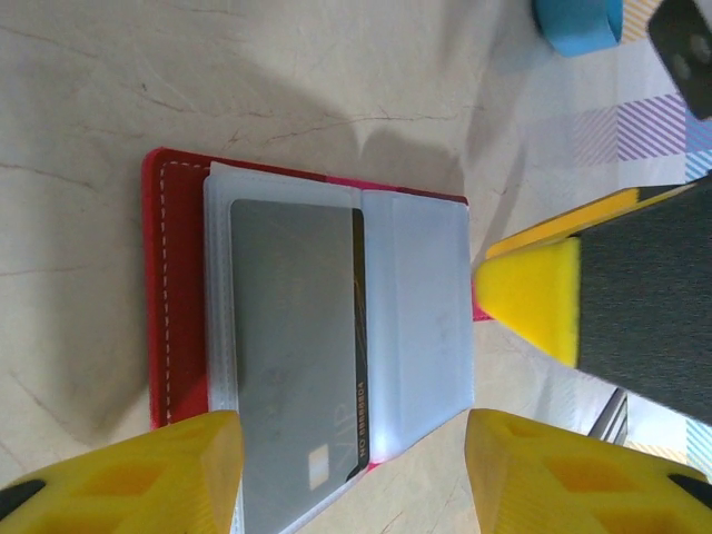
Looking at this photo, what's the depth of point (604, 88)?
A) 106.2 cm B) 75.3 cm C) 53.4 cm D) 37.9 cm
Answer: C
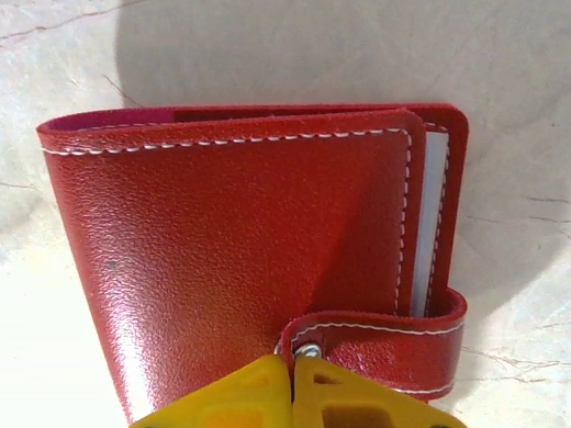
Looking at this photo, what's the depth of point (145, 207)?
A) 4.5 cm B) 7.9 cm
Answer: B
